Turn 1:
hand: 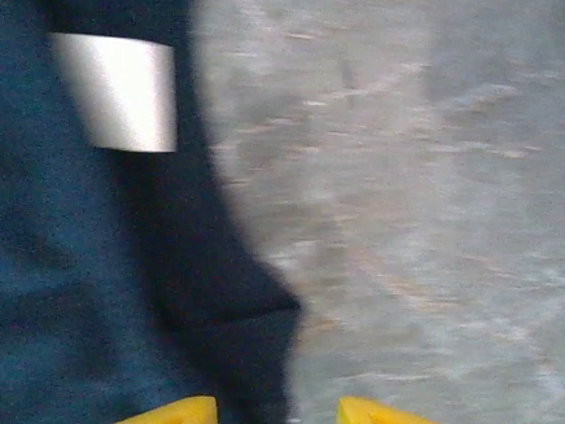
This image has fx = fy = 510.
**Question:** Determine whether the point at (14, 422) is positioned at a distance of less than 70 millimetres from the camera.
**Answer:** Nope

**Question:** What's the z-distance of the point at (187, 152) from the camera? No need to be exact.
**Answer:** 129 millimetres

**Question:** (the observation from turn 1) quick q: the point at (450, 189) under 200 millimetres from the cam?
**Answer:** Yep

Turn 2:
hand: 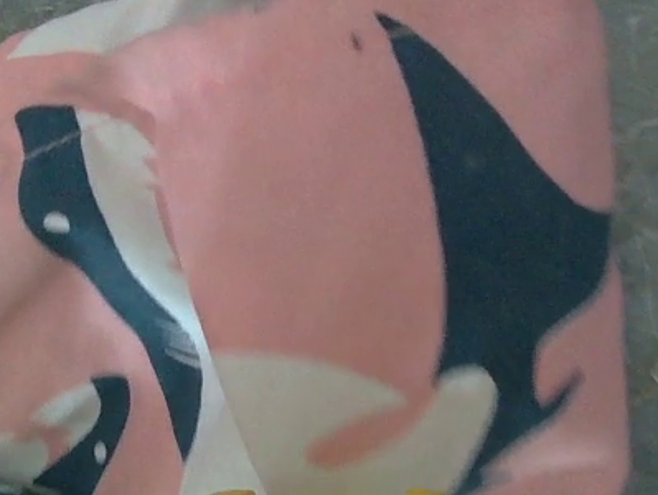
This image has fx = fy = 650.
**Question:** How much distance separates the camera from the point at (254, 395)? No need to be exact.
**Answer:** 103 millimetres

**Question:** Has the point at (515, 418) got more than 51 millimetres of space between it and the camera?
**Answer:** Yep

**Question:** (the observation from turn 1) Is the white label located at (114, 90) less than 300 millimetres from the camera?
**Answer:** Yep

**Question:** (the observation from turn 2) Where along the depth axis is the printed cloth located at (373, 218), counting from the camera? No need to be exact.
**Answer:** 109 millimetres

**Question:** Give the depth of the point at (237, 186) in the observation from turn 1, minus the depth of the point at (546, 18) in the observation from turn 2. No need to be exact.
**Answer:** 25 millimetres

